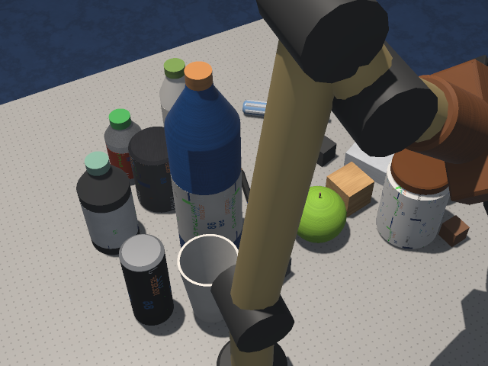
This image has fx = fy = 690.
From where the picture was taken, the block seen at (351,187) is about ninety-seven centimetres away.
The camera is separated from the can seen at (147,278) by eighty centimetres.
The photo places the bottle seen at (107,203) at a depth of eighty-eight centimetres.
The surface at (304,327) sits eighty-nine centimetres from the camera.
Looking through the camera, the surface at (325,68) is about forty-five centimetres away.
distance from the block seen at (351,187) to the surface at (325,68) is roughly fifty-four centimetres
